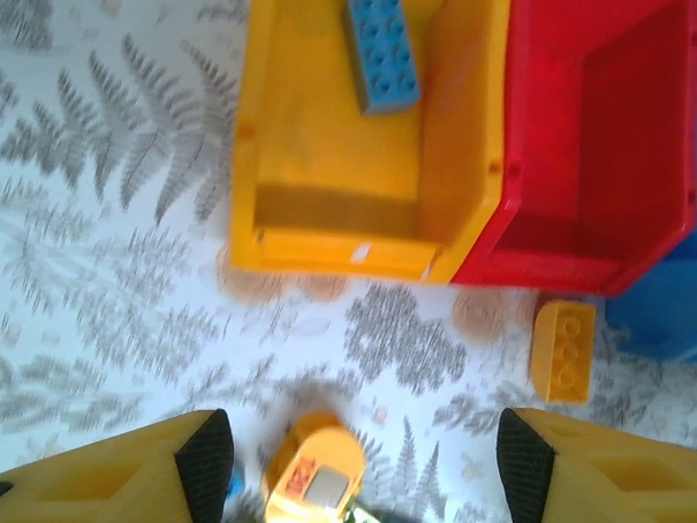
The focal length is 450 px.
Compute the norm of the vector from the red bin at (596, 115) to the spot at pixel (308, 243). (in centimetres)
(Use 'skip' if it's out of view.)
22.0 cm

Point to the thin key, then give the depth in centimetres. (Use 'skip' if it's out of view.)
skip

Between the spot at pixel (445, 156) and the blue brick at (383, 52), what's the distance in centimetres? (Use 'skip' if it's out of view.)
6.9 cm

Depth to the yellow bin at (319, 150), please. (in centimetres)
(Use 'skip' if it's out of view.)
26.4 cm

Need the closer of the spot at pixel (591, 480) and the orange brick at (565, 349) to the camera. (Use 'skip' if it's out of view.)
the spot at pixel (591, 480)

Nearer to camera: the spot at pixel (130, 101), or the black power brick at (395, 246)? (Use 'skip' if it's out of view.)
skip

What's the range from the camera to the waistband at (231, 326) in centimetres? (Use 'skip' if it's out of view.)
skip

